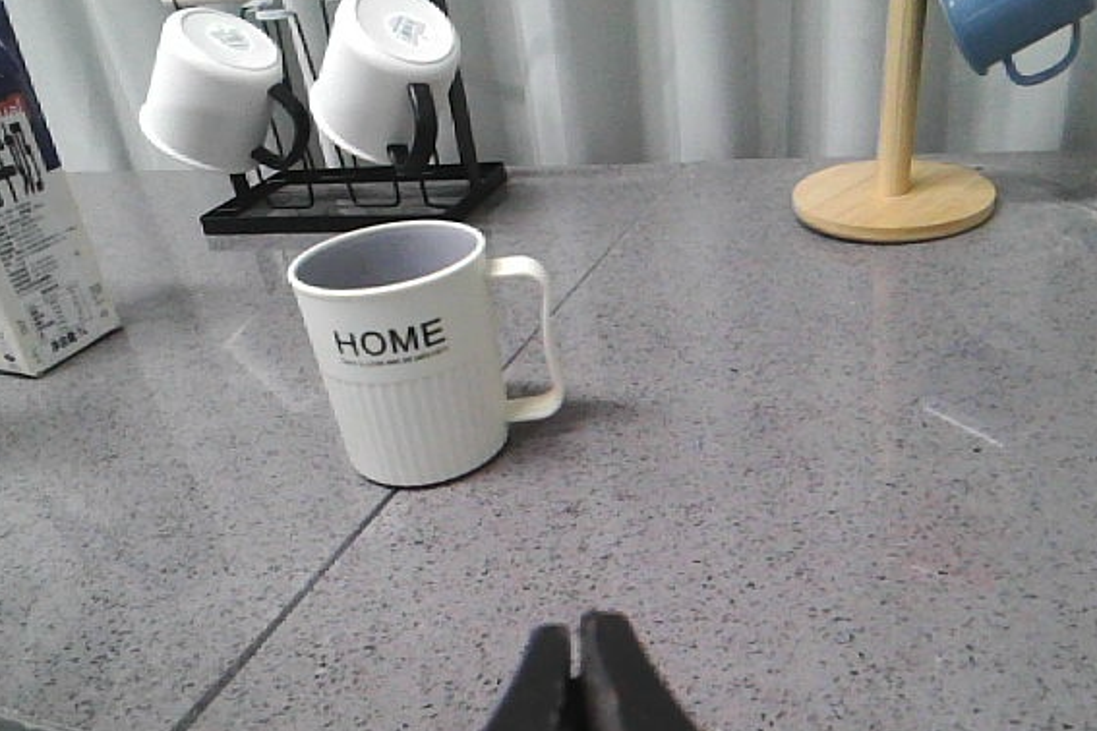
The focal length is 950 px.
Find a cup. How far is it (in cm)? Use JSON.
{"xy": [411, 352], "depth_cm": 38.6}
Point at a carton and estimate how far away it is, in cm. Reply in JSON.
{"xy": [26, 205], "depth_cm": 54.8}
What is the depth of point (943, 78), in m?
0.722
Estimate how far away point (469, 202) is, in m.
0.738
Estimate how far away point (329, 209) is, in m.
0.782
